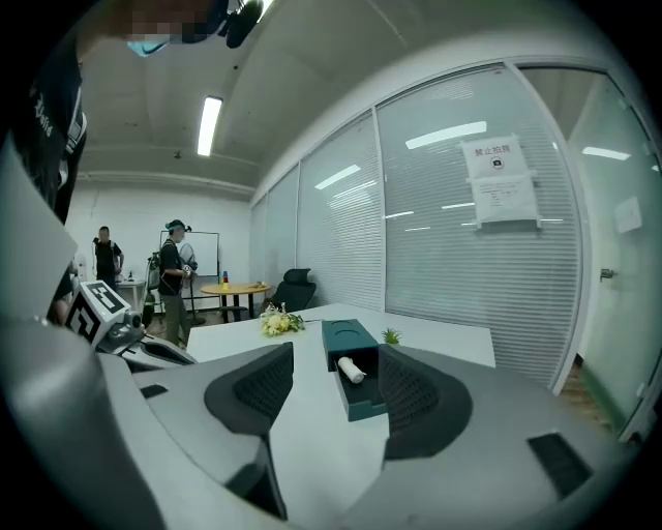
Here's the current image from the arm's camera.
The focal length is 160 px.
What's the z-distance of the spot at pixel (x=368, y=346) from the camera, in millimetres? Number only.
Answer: 416
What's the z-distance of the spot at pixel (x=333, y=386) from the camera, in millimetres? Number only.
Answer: 337
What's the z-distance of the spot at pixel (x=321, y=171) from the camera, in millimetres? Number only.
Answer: 1499
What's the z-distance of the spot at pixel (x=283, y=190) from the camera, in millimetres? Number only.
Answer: 2142
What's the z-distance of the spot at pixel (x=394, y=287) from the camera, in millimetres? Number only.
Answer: 956
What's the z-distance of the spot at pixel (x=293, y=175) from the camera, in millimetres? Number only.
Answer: 1953
